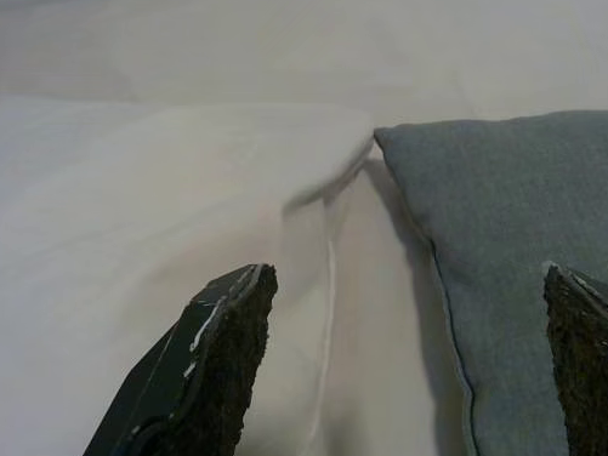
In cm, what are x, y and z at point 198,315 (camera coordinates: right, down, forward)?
(-1.8, 1.5, 8.8)

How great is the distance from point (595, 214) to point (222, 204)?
0.218 metres

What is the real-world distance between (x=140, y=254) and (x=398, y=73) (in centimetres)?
37.2

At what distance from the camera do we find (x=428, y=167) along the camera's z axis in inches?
13.78

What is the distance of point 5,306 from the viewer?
0.780 feet

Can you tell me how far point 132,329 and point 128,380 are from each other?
0.541 ft

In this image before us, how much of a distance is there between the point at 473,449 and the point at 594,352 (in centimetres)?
20.4

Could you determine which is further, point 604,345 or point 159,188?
point 159,188

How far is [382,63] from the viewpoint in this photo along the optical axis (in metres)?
0.537

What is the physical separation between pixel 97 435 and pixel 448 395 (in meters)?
0.290

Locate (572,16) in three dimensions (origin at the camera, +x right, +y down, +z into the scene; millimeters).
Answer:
(322, -254, 557)

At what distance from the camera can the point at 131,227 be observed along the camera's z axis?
0.263m

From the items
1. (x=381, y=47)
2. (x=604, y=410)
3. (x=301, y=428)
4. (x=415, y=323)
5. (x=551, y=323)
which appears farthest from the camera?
(x=381, y=47)

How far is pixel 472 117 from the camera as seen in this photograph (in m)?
0.465

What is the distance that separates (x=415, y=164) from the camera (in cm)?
36.0

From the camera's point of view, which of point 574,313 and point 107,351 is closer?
point 574,313

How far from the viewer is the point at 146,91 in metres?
0.571

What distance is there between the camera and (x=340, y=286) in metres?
0.375

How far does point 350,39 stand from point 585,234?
0.401 meters

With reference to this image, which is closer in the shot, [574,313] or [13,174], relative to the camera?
[574,313]

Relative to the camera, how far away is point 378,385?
0.331m

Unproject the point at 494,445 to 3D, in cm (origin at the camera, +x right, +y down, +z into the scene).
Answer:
(9.7, 11.1, 25.0)

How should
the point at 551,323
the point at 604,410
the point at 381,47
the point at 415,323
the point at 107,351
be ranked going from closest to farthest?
1. the point at 604,410
2. the point at 551,323
3. the point at 107,351
4. the point at 415,323
5. the point at 381,47
